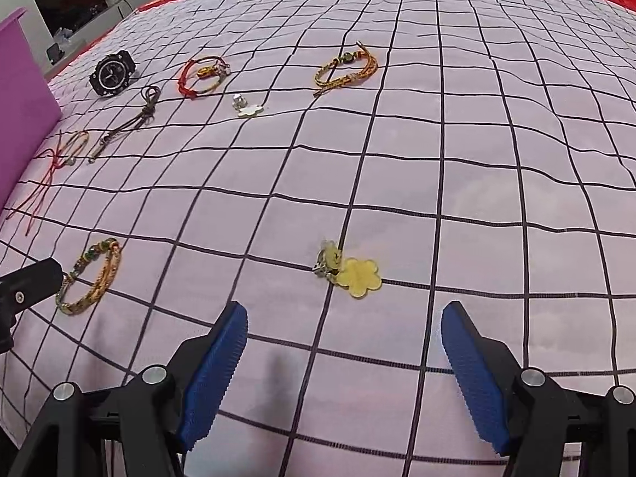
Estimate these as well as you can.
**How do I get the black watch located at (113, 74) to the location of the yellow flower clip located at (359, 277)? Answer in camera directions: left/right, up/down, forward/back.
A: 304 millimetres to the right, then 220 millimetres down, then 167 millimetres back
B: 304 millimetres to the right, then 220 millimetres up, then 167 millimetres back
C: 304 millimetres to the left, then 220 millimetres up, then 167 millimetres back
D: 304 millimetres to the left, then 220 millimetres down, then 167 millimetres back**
A

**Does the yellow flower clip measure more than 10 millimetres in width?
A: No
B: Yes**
B

